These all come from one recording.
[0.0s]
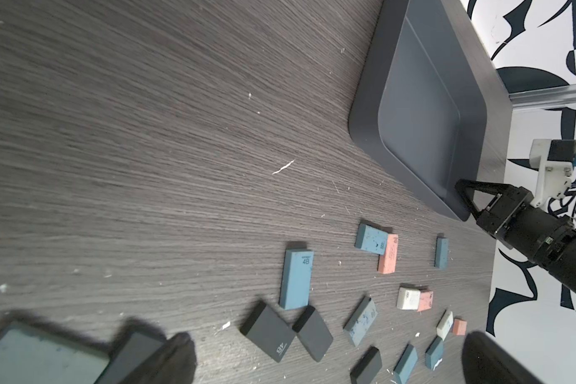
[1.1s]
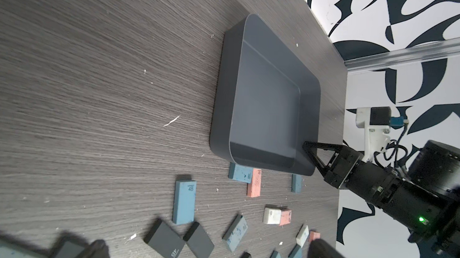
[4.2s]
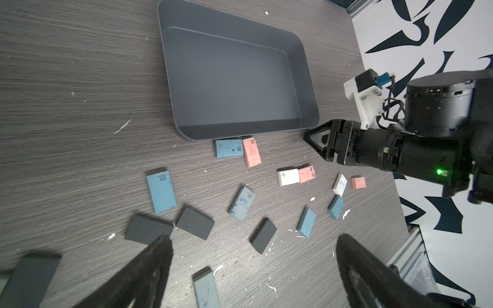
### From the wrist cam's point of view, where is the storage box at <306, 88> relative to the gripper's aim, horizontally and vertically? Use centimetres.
To line the gripper up with the storage box at <306, 88>, it should move 11.8 centimetres right and 2.9 centimetres up.

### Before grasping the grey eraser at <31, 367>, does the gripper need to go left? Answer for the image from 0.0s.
Yep

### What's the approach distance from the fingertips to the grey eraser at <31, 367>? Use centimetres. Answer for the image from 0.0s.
The forward offset of the grey eraser at <31, 367> from the gripper's fingertips along the gripper's pointing direction is 1.6 centimetres.

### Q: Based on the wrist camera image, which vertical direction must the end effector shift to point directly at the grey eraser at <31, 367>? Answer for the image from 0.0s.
From the wrist cam's viewpoint, getting the tool on the grey eraser at <31, 367> means going down.

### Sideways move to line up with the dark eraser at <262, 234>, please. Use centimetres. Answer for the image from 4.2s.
The side offset from the fingertips to the dark eraser at <262, 234> works out to 1.8 centimetres right.

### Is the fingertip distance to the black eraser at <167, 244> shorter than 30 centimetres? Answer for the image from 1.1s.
Yep

